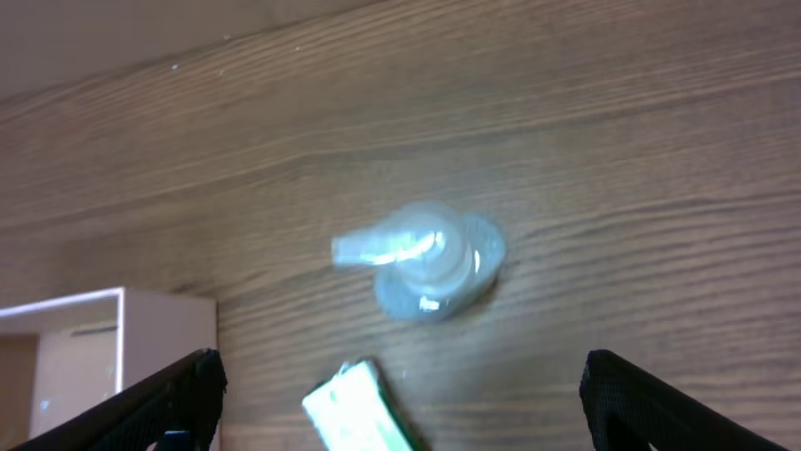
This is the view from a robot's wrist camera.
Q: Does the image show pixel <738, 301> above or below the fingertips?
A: above
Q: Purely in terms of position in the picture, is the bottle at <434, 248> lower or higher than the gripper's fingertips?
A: higher
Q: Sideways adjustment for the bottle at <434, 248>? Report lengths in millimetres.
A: right: 15 mm
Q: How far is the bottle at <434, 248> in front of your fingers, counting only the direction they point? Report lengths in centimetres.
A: 7.9 cm
